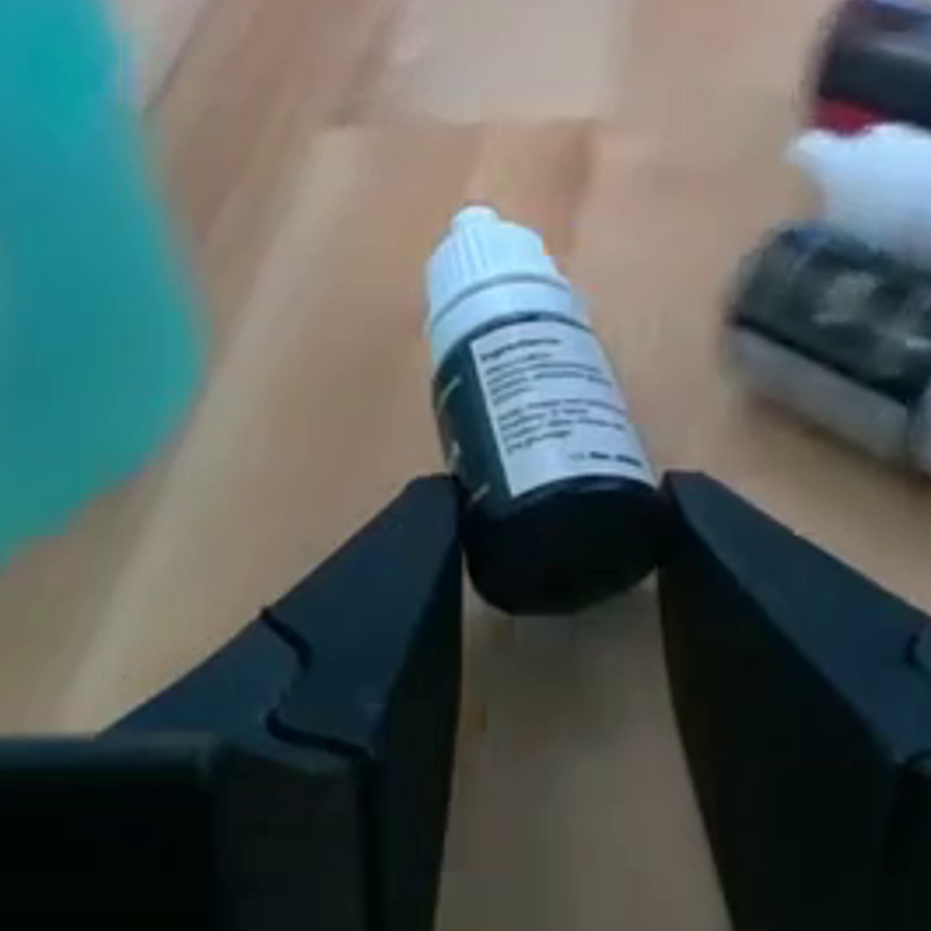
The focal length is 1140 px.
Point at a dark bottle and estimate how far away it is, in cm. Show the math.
Position in the image: (565, 516)
Opposite edges: (438, 426), (616, 389)
Span in the image = sqrt((616 - 438)^2 + (426 - 389)^2) = 182 px
Real span ≈ 1.7 cm
Distance from the camera = focal length * real span / span in the image = 1140 * 1.7 / 182 = 10.6 cm
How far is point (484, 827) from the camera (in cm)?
10.0
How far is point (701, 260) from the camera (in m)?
0.143
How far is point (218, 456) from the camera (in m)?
0.137
